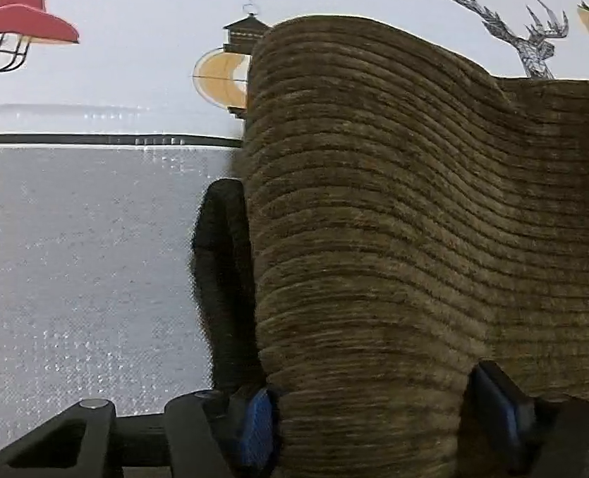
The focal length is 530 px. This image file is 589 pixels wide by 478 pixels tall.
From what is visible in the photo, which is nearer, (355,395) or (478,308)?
(355,395)

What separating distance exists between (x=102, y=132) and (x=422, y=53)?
14.3 centimetres

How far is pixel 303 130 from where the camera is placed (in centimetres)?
14.2

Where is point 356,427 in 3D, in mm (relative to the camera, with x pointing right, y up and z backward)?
(13, -42, -111)

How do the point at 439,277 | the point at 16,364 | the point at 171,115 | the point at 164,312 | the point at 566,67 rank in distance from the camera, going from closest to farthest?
the point at 439,277
the point at 16,364
the point at 164,312
the point at 171,115
the point at 566,67

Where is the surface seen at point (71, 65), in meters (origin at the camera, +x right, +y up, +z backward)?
(-0.113, 0.085, -0.235)

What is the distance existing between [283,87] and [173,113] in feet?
0.356

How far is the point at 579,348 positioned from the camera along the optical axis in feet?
0.565

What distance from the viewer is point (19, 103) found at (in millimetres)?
216

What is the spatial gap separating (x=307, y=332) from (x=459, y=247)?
2.29 inches

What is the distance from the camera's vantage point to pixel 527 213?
17.6cm

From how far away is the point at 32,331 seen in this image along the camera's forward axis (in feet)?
0.588

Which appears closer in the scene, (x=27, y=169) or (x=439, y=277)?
(x=439, y=277)

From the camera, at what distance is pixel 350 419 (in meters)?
0.111

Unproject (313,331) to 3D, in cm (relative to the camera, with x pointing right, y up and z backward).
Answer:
(0.4, -2.1, -12.1)

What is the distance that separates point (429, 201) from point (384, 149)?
0.78 inches

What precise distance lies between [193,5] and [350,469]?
26.2cm

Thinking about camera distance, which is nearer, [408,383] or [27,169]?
[408,383]

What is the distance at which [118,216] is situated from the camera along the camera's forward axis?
0.211 metres

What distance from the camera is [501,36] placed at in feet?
1.240

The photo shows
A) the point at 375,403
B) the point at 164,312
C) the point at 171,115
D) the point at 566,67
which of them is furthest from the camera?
the point at 566,67

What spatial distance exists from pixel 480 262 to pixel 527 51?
1.013 feet

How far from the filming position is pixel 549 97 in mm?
194
